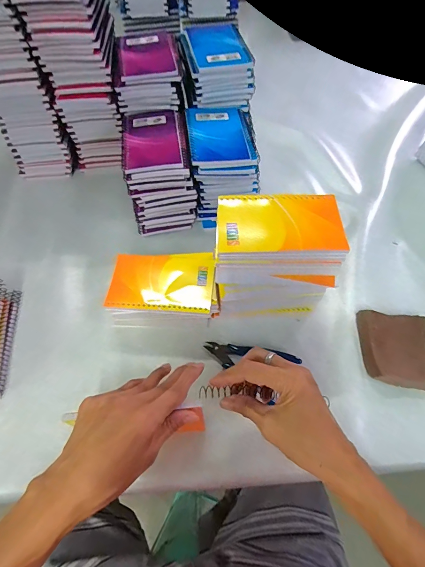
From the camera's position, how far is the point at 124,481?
252mm

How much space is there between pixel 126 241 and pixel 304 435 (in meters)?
0.383

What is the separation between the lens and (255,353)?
311 millimetres

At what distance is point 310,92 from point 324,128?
13.0 centimetres

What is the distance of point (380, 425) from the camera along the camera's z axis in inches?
14.02

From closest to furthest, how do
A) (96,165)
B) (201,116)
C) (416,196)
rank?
(201,116)
(416,196)
(96,165)

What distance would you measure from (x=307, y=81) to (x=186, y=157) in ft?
1.555

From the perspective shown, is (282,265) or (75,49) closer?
(282,265)

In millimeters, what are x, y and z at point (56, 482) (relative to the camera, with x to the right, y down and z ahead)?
(-118, 150, 242)

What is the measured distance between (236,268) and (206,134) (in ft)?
0.812

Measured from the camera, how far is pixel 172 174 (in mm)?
451

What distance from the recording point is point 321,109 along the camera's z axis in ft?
2.220

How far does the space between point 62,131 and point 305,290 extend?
481mm

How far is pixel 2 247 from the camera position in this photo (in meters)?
0.517

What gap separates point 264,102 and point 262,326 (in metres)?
0.497

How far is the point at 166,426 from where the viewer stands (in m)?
0.289

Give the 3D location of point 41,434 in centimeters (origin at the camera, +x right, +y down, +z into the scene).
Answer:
(-19.5, 17.3, 36.6)

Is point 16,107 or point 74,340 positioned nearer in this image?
point 74,340

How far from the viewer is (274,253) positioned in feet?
1.064

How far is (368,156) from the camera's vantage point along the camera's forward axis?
0.596m

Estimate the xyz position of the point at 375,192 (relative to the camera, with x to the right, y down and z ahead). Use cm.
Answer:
(28.1, -15.7, 55.2)

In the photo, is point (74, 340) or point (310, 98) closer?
point (74, 340)

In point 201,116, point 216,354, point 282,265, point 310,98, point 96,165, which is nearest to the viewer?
point 282,265
